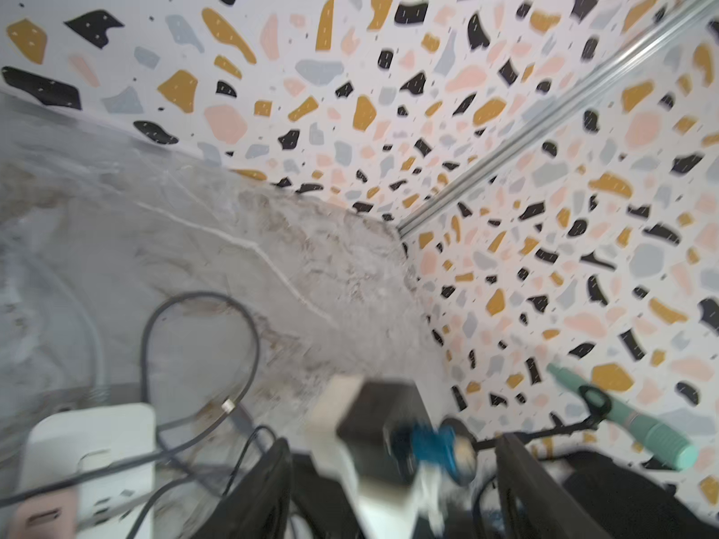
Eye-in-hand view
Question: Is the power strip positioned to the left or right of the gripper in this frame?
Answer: Left

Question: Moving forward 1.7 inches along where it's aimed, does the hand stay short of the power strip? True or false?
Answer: True

